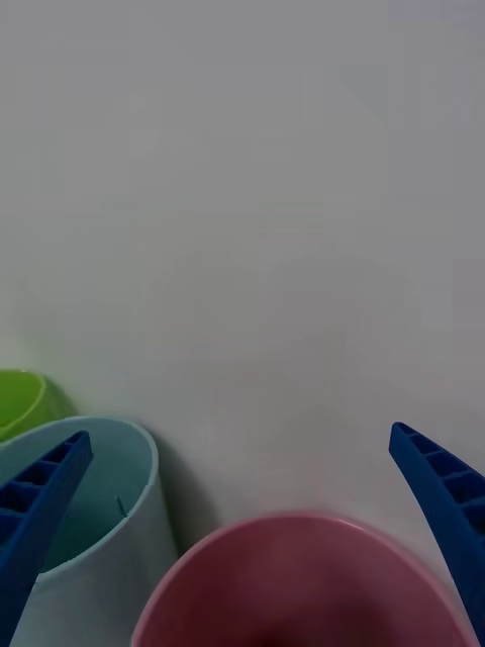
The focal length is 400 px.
Input: Find a pink bin and give the pixel.
Output: <303, 586>
